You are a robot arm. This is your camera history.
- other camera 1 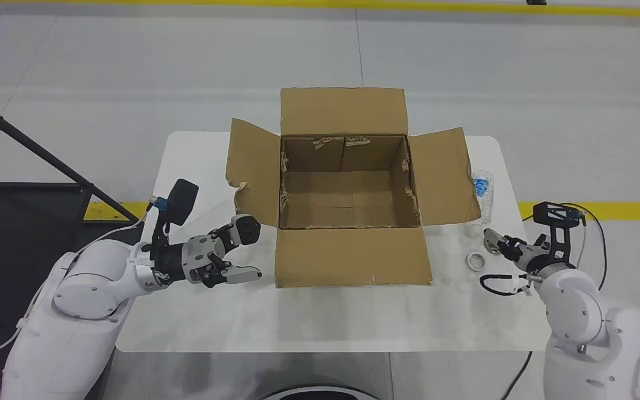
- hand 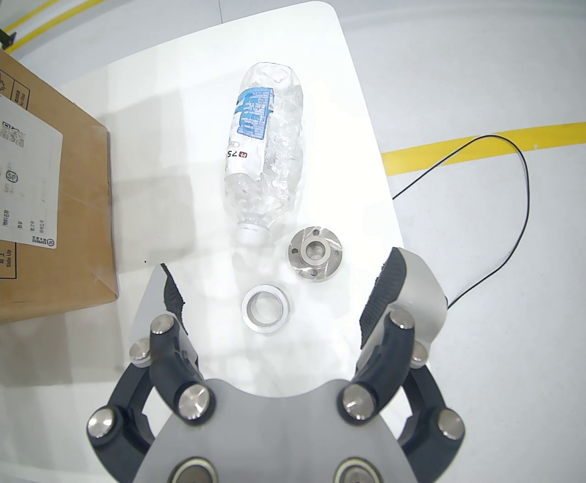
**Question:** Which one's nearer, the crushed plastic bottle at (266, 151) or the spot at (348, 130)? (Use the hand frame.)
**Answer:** The crushed plastic bottle at (266, 151) is closer.

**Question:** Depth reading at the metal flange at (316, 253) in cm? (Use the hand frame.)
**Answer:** Somewhere near 24.0 cm.

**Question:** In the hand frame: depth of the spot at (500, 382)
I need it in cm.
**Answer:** It's 72.0 cm away.

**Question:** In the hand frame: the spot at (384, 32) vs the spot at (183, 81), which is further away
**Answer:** Probably the spot at (384, 32).

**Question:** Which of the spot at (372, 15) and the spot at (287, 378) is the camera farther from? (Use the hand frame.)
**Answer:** I think the spot at (372, 15).

